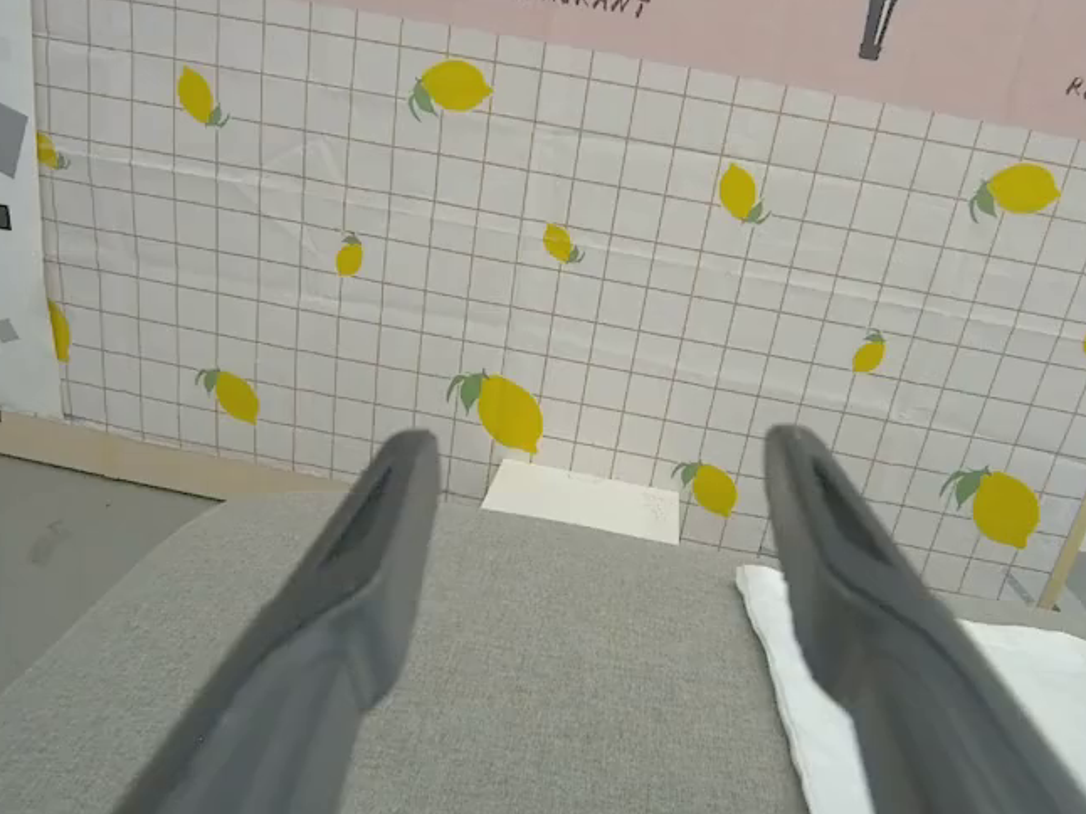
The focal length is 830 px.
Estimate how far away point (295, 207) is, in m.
0.94
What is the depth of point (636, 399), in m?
0.98
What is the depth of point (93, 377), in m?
1.06
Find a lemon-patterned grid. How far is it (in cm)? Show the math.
Position in the image: (565, 271)
Opposite edges: (552, 464), (627, 57)
Apparent span = √((627 − 552)² + (464 − 57)²) = 414 px
Physical span ≈ 47.0 cm
Depth = focal length × physical span / apparent span = 830 × 47.0 / 414 = 94.2 cm
